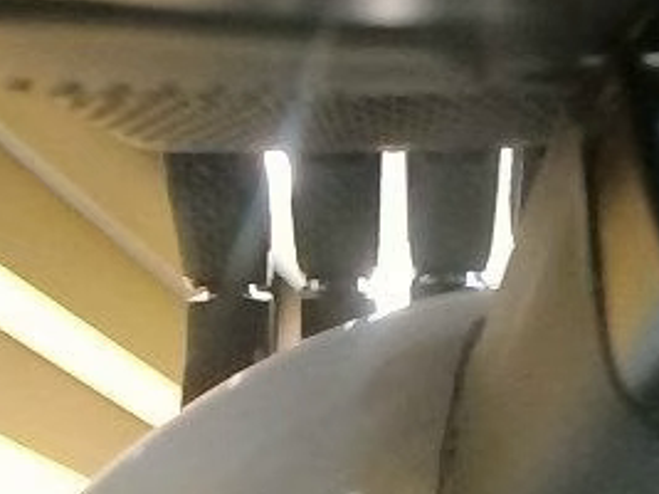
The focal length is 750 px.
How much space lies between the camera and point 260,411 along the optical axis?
0.086 metres

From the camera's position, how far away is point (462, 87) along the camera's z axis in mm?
68

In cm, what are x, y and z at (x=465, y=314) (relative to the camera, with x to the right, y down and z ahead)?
(1.7, 0.8, 9.2)

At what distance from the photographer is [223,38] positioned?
0.063m

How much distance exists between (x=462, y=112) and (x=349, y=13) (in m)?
0.019

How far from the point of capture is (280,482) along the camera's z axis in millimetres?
89

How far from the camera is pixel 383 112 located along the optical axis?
0.074m

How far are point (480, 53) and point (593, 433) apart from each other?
3.1cm

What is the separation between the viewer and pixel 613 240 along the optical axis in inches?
1.95

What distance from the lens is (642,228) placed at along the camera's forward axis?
4.7 cm

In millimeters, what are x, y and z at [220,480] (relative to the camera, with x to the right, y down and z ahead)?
(-13, 27, 86)

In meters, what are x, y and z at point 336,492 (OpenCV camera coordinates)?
(0.001, 0.031, 0.092)

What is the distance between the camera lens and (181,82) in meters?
0.071

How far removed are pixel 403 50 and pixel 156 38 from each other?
0.019 meters

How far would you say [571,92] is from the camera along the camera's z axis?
0.208 ft
